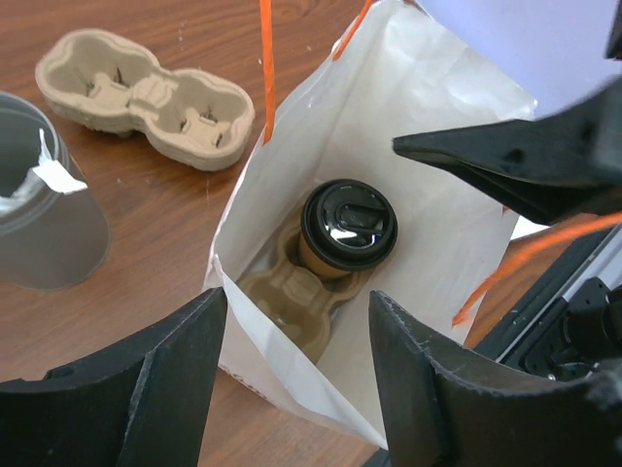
the takeout coffee width:
3.4 in
depth of the white paper bag located at (404, 78):
10.5 in
sensor-to-takeout coffee distance:
13.1 in
